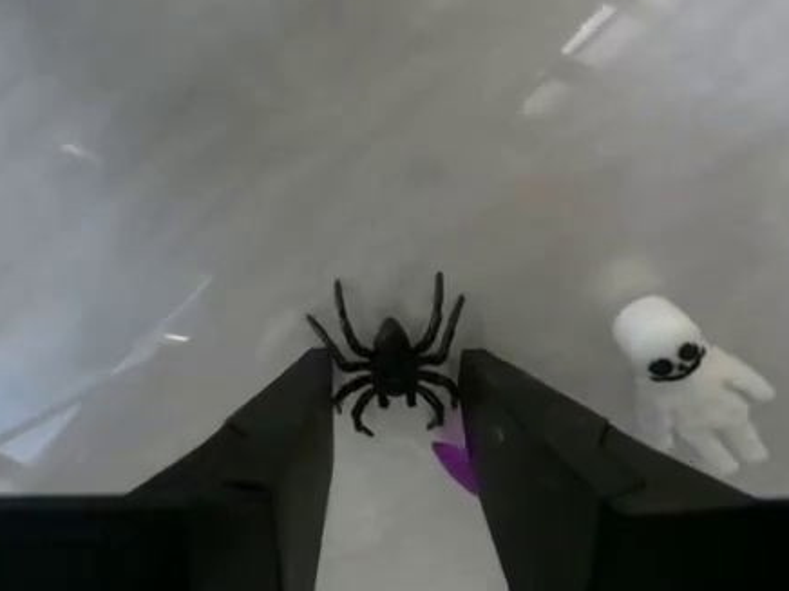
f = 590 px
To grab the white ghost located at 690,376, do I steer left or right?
right
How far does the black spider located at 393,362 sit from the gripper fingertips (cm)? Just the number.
0.9
